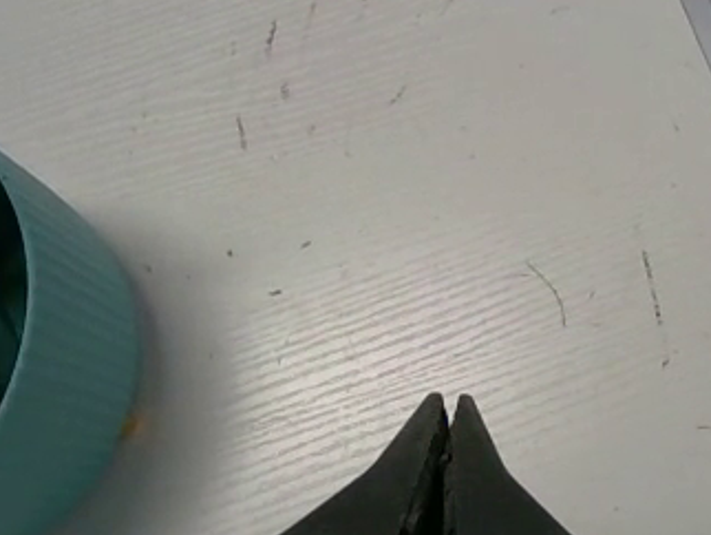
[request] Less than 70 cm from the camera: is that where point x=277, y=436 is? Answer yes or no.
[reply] yes
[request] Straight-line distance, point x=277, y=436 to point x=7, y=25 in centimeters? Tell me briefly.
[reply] The distance of point x=277, y=436 from point x=7, y=25 is about 21.5 cm.
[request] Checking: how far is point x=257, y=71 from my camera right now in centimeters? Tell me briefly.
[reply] The camera sees point x=257, y=71 at a depth of 37.0 cm.
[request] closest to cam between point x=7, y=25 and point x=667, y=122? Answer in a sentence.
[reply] Between point x=667, y=122 and point x=7, y=25, the nearer to the camera turns out to be point x=667, y=122.
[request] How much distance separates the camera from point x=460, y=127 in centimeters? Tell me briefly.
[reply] The z-distance from the camera to point x=460, y=127 is 34.7 cm.
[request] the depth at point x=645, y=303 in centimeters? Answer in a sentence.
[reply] The distance between the camera and point x=645, y=303 comes out to 31.2 cm.
